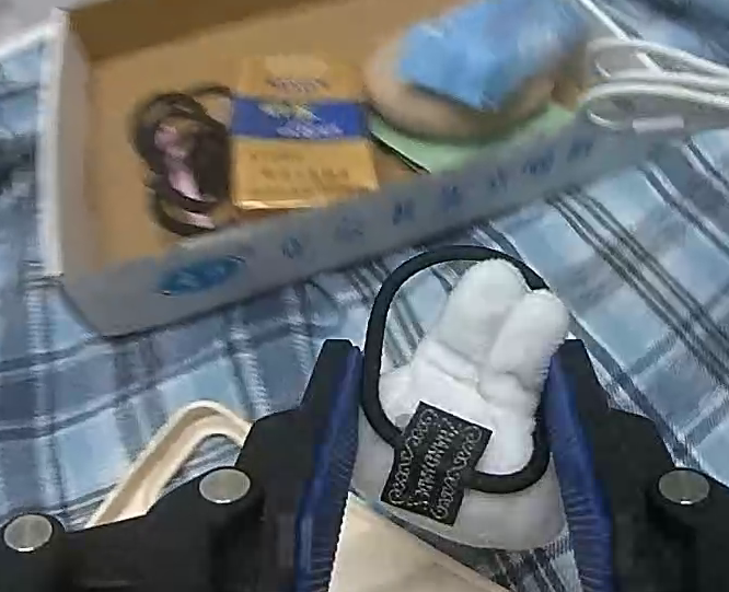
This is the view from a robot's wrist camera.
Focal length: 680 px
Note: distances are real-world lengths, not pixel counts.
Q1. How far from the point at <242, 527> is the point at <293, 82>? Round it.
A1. around 22cm

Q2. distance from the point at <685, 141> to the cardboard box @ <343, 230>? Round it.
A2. around 16cm

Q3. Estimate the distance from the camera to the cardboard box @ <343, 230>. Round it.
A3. around 23cm

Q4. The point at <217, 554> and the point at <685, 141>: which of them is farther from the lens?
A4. the point at <685, 141>

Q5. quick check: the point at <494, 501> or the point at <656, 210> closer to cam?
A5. the point at <494, 501>

